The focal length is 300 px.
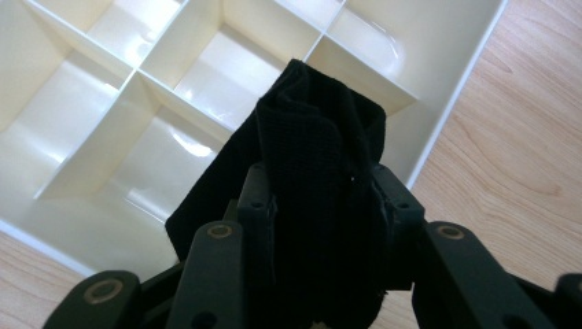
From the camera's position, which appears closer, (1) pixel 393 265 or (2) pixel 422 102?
(1) pixel 393 265

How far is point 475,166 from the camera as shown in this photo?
8.05 inches

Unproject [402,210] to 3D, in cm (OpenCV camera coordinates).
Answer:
(2.6, 1.1, 7.0)

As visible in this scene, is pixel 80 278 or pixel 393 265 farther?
pixel 80 278

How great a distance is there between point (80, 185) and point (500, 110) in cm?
26.4

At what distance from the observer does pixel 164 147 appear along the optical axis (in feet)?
0.55

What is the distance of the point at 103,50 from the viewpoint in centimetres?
12.5

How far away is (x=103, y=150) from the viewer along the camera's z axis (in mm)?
136

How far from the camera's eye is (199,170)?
0.558ft

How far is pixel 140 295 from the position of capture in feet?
0.19

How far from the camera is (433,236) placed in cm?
6.6

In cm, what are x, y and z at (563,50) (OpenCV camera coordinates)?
(21.1, -8.8, 22.9)

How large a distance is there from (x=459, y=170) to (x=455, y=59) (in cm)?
9.3

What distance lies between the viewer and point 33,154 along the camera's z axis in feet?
0.51

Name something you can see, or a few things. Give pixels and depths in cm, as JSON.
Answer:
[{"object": "divided box", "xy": [438, 96], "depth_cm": 12.9}]

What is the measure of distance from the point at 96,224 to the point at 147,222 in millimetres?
35

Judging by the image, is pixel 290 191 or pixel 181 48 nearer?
pixel 290 191

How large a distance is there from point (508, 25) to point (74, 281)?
1.083ft
